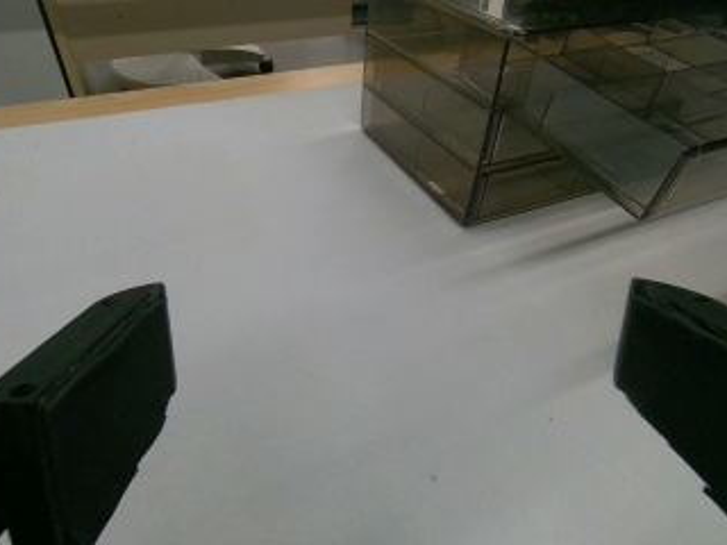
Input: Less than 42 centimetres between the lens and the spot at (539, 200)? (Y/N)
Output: Y.
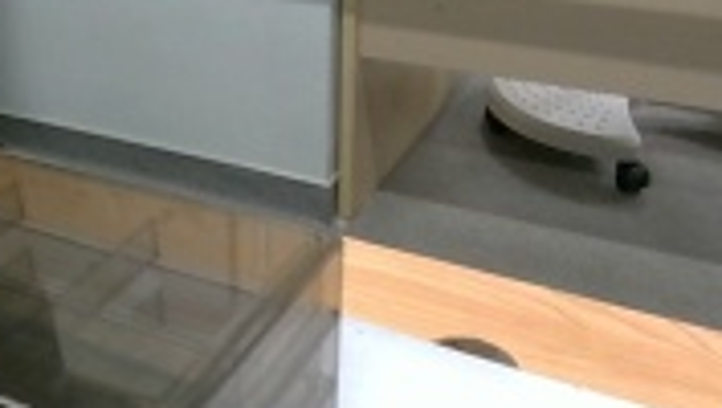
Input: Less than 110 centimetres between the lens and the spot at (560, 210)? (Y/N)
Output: N.
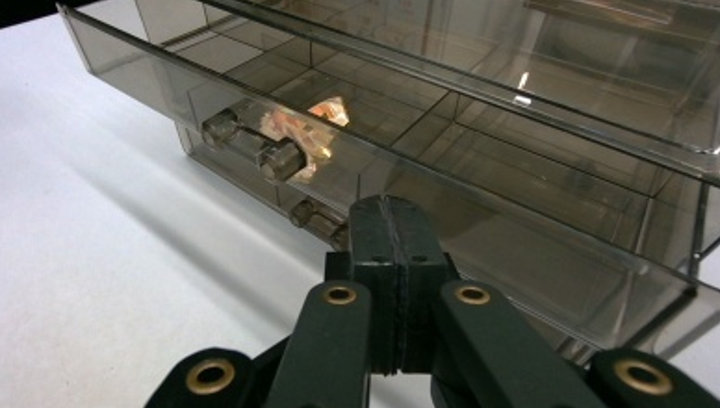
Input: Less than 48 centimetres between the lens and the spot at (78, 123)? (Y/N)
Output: Y.
